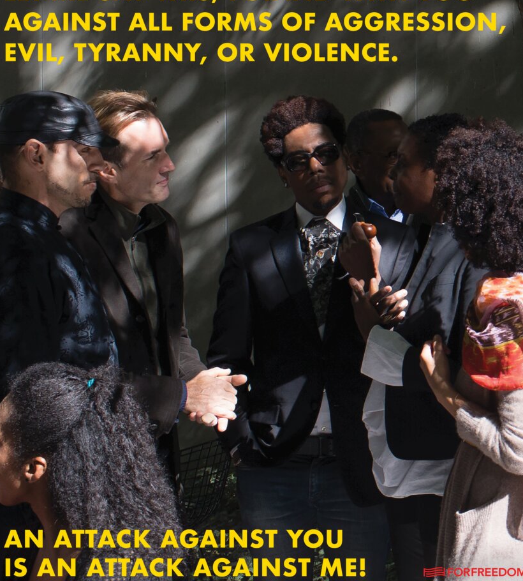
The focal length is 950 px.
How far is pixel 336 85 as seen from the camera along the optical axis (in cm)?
665

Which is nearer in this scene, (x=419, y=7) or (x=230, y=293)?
(x=230, y=293)

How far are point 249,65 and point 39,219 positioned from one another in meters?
3.92

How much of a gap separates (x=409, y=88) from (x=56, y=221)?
4060mm

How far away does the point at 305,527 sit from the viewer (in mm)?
3643

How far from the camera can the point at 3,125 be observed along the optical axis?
318cm

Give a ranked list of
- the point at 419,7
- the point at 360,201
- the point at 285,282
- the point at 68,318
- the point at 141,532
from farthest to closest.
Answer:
the point at 419,7, the point at 360,201, the point at 285,282, the point at 68,318, the point at 141,532

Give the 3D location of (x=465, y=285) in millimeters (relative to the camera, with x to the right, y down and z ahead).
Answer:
(693, -16, 3215)

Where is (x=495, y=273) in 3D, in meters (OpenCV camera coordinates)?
(0.70, -0.05, 2.81)

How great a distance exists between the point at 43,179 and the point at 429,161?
1369mm

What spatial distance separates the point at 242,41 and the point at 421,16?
1272 mm

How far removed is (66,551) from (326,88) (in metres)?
4.75

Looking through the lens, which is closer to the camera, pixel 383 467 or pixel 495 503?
pixel 495 503

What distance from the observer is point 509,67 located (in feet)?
21.5

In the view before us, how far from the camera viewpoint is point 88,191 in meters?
3.25

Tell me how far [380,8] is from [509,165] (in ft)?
13.6

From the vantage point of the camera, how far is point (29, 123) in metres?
3.16

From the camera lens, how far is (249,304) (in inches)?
145

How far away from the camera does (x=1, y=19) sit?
677 centimetres

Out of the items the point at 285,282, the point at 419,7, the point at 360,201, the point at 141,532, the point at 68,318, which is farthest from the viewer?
the point at 419,7

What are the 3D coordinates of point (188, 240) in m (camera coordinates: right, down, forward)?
(-0.53, -0.36, 6.86)

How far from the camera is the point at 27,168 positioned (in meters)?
3.14

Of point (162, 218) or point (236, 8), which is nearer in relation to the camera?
point (162, 218)
